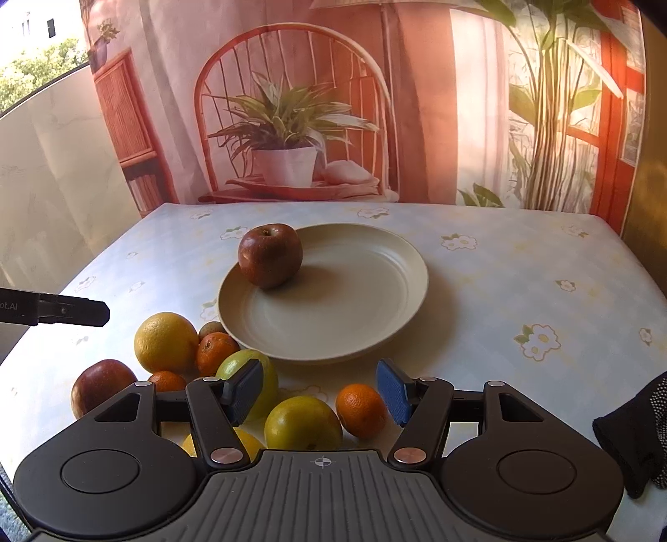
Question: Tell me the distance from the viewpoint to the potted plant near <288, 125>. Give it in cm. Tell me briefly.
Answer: 53 centimeters or so.

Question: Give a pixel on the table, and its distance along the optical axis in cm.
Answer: <521, 267>, 30 centimeters

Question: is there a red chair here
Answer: Yes

